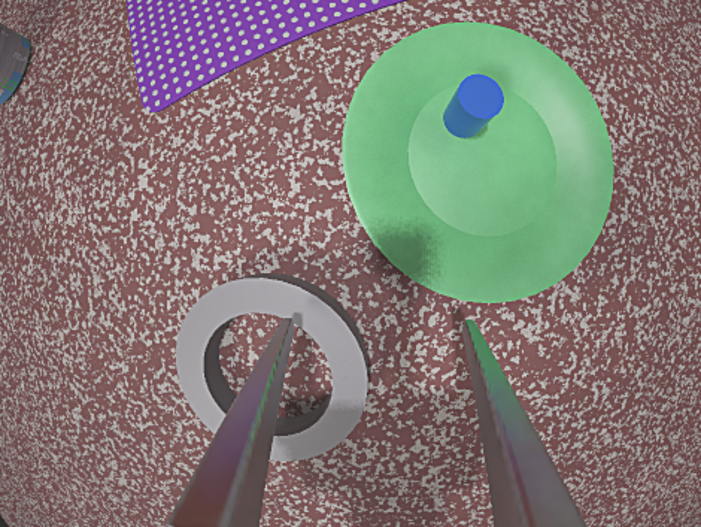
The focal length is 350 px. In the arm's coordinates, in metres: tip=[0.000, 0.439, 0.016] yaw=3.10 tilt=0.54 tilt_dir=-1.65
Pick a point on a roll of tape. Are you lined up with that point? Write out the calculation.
Roll of tape: at (305, 312)
Where the gripper would land: (376, 308)
Gap right in the picture ~ -0.037 m
Gap up in the picture ~ 0.002 m
Picture right, in the arm's axes = (cos(yaw), sin(yaw)) = (cos(3.10), sin(3.10)) = (-0.999, 0.042)
Picture up, in the arm's axes = (-sin(yaw), cos(yaw)) = (-0.042, -0.999)
Move = gap right * picture right + gap up * picture up = -0.037 * (-0.999, 0.042) + 0.002 * (-0.042, -0.999) = (0.037, -0.004) m
Goal = tip + move = (0.000, 0.439) + (0.037, -0.004) = (0.037, 0.435) m
Length of the move = sqrt(0.037**2 + (-0.004)**2) = 0.037 m
Lined up (within 0.02 m)? 0.037 >= 0.02, so no
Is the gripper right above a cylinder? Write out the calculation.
Cylinder: at (473, 106)
Where the gripper would land: (376, 308)
Gap right in the picture ~ 0.046 m
Gap up in the picture ~ 0.106 m
Picture right, in the arm's axes = (cos(yaw), sin(yaw)) = (cos(3.10), sin(3.10)) = (-0.999, 0.042)
Picture up, in the arm's axes = (-sin(yaw), cos(yaw)) = (-0.042, -0.999)
Move = gap right * picture right + gap up * picture up = 0.046 * (-0.999, 0.042) + 0.106 * (-0.042, -0.999) = (-0.050, -0.104) m
Goal = tip + move = (0.000, 0.439) + (-0.050, -0.104) = (-0.050, 0.335) m
Length of the move = sqrt((-0.050)**2 + (-0.104)**2) = 0.115 m
Lined up (within 0.02 m)? 0.115 >= 0.02, so no
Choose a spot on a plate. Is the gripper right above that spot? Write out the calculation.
Plate: at (488, 182)
Where the gripper would land: (376, 308)
Gap right in the picture ~ 0.065 m
Gap up in the picture ~ 0.074 m
Picture right, in the arm's axes = (cos(yaw), sin(yaw)) = (cos(3.10), sin(3.10)) = (-0.999, 0.042)
Picture up, in the arm's axes = (-sin(yaw), cos(yaw)) = (-0.042, -0.999)
Move = gap right * picture right + gap up * picture up = 0.065 * (-0.999, 0.042) + 0.074 * (-0.042, -0.999) = (-0.068, -0.071) m
Goal = tip + move = (0.000, 0.439) + (-0.068, -0.071) = (-0.068, 0.368) m
Length of the move = sqrt((-0.068)**2 + (-0.071)**2) = 0.098 m
Lined up (within 0.02 m)? 0.098 >= 0.02, so no
